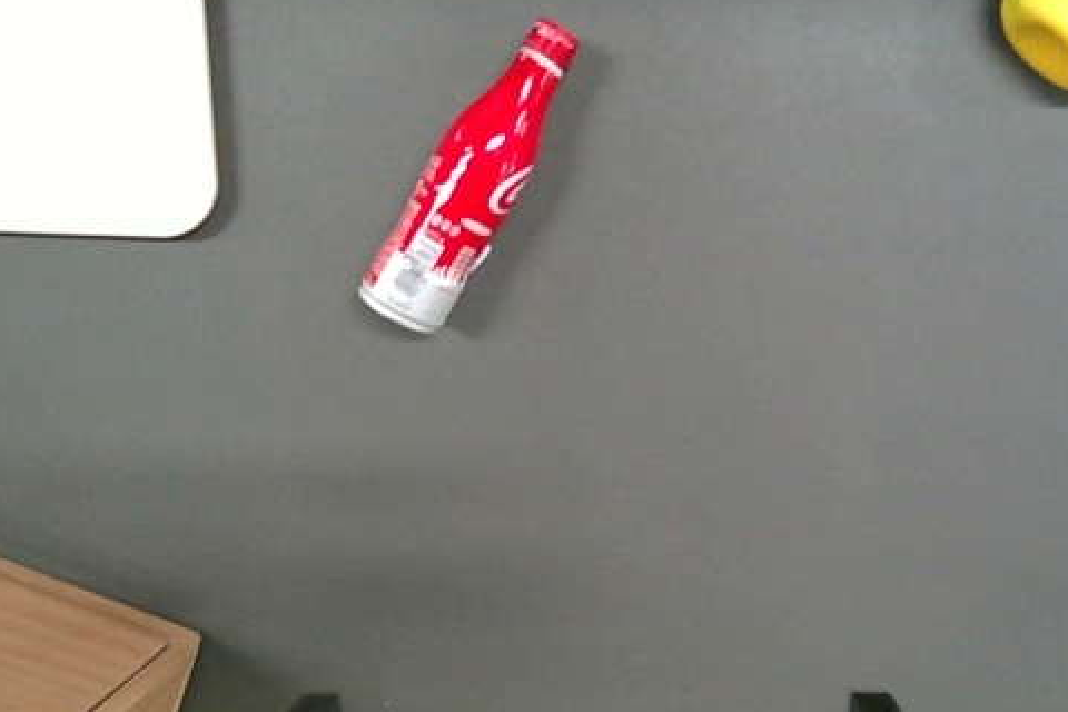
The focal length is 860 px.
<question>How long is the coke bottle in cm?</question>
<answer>18.9 cm</answer>
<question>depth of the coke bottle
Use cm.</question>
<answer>47.5 cm</answer>
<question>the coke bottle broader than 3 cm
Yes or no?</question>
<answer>Yes</answer>
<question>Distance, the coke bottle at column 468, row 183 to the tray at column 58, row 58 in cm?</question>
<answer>26.0 cm</answer>
